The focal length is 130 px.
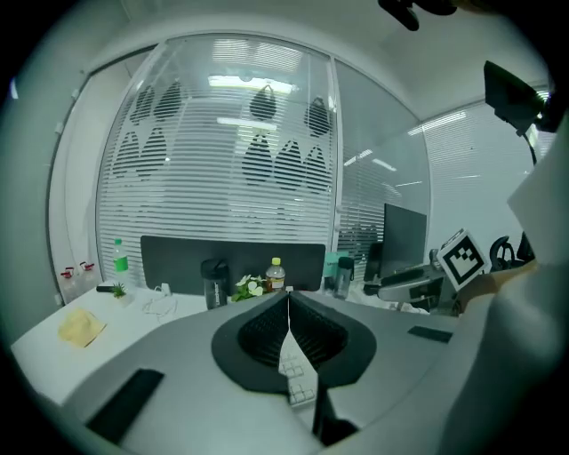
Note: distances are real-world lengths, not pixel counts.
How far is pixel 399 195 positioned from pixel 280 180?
0.886 m

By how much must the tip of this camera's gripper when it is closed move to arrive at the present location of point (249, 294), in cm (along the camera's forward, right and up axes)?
(27.6, -12.1, -15.8)

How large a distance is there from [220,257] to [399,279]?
54.4cm

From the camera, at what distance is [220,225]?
1.703 ft

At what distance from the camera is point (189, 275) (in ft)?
1.428

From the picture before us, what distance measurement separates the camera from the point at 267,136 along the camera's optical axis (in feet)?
1.802

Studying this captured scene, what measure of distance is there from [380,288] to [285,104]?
0.838 meters

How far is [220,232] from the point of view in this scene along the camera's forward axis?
1.704 feet

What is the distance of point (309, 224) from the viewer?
62.7 centimetres

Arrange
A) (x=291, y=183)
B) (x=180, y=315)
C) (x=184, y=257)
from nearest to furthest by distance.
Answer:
(x=180, y=315) → (x=184, y=257) → (x=291, y=183)

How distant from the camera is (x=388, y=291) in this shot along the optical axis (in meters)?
0.181

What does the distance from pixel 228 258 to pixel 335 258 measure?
475mm

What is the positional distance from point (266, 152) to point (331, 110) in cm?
48.5

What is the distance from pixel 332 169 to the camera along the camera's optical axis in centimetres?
63.1

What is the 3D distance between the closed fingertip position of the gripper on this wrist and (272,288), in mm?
370

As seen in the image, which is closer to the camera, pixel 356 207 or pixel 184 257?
pixel 184 257

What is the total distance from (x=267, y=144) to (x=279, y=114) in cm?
18.9

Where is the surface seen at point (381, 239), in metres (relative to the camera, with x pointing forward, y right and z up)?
(0.766, 0.629, -0.082)

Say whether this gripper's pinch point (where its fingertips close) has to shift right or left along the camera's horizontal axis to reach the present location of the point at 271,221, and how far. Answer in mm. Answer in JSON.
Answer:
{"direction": "left", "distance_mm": 69}

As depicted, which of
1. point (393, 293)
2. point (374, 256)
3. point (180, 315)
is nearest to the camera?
point (393, 293)

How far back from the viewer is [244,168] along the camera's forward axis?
1.770ft

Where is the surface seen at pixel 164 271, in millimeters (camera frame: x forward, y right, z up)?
(404, -470, -174)

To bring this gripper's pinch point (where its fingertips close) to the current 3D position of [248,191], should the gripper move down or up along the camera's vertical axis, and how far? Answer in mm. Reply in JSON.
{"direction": "up", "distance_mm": 205}

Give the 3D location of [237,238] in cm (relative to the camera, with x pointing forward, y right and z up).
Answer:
(54.0, -19.9, -4.8)

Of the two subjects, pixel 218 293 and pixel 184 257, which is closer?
pixel 218 293

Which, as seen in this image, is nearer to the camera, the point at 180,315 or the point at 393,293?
the point at 393,293

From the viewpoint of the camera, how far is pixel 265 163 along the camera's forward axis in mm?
561
